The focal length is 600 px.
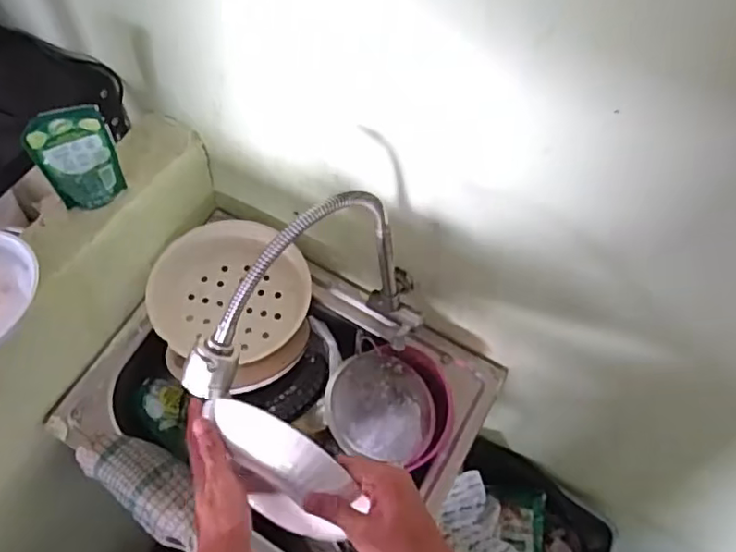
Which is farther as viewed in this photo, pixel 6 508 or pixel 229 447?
pixel 6 508

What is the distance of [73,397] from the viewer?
2.573 feet

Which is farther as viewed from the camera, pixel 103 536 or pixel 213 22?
pixel 103 536

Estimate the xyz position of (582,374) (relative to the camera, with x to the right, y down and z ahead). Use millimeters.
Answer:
(284, 131, 829)

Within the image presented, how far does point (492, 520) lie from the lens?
105.1 cm

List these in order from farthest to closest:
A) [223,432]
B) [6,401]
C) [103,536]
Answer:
[103,536], [6,401], [223,432]

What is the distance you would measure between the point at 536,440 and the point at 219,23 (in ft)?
2.56

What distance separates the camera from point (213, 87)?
724 millimetres

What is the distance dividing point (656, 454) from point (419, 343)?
359 mm

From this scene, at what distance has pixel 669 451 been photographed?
0.85m

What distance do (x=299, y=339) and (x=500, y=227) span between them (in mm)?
313

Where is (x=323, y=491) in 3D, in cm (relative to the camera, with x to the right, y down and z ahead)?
(-4.1, 19.3, 53.4)

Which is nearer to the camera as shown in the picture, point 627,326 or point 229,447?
point 229,447

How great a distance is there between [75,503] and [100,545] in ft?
0.76

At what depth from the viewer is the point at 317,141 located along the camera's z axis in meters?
0.70

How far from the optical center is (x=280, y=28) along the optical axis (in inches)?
25.40

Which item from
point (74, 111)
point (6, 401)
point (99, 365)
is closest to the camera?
point (74, 111)

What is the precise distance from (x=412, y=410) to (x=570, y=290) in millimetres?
238

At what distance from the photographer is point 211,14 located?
2.173 ft

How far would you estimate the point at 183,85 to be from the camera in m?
0.74

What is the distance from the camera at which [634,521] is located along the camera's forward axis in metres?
1.01

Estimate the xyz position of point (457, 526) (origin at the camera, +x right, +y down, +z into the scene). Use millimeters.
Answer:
(147, 420, 1016)

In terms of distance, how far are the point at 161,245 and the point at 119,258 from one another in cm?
6.6
